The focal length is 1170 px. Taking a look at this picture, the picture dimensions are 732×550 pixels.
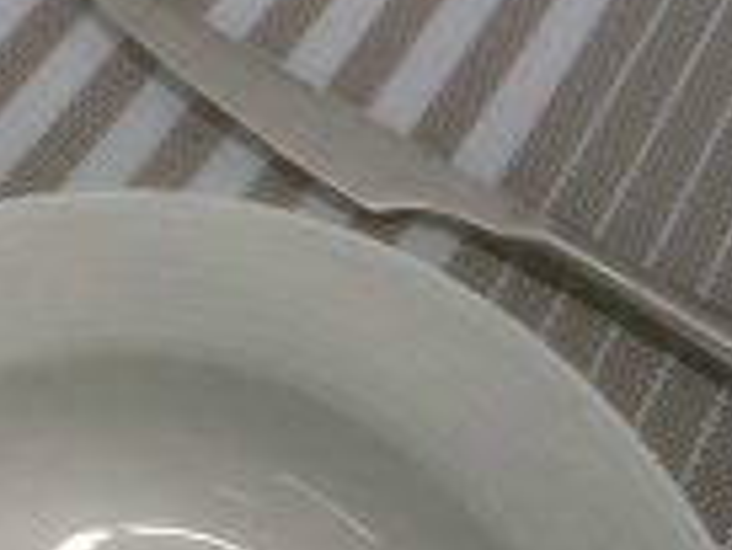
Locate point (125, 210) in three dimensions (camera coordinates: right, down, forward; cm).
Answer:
(-4.6, -1.2, 21.7)

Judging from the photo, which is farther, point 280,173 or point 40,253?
point 280,173

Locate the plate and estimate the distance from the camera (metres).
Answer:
(200, 467), 0.221 metres

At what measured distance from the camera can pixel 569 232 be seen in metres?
0.270

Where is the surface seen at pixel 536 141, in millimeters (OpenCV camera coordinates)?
(39, -32, 282)

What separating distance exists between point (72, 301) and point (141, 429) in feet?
0.090

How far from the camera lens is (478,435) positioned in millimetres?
218

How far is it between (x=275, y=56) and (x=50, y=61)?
5.4 cm

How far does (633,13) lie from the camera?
0.304 meters

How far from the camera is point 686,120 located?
0.964ft

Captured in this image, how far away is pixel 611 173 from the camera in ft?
0.930

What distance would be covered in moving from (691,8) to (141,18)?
14.1 cm

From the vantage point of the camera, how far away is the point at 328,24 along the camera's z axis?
0.284 metres

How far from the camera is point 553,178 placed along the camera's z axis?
0.915 feet

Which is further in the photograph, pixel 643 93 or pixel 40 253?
pixel 643 93

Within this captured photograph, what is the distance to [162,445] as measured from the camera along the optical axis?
0.219 meters

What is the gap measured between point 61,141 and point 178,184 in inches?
1.14
